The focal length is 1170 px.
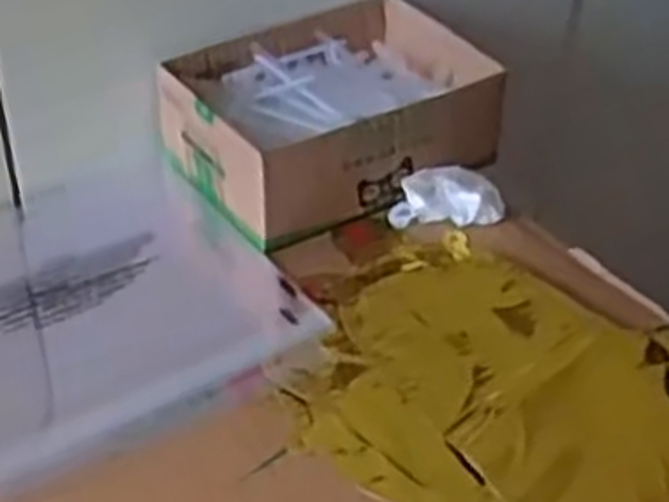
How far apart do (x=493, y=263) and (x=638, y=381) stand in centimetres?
12.3

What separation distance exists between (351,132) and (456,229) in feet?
0.298

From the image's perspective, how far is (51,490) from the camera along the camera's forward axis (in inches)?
21.52

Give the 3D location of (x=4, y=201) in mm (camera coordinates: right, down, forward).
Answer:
(-209, -31, 737)

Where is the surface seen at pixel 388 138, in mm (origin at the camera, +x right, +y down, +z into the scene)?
(32, -68, 704)

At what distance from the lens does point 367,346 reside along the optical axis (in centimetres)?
63.9

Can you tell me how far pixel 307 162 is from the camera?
2.199 ft

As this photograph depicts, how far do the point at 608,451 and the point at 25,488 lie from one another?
277 millimetres

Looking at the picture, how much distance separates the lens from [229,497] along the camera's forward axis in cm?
55.0

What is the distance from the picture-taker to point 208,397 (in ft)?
1.973

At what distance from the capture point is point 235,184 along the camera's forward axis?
0.688m

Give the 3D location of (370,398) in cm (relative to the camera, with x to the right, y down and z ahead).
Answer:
(1.8, 7.6, 60.2)

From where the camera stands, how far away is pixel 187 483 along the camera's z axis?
55.4cm

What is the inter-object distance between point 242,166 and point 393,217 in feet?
0.339

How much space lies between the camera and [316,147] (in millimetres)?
674

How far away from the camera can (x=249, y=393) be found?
1.992ft

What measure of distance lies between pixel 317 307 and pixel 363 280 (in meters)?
0.043

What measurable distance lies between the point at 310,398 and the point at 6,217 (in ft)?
0.843
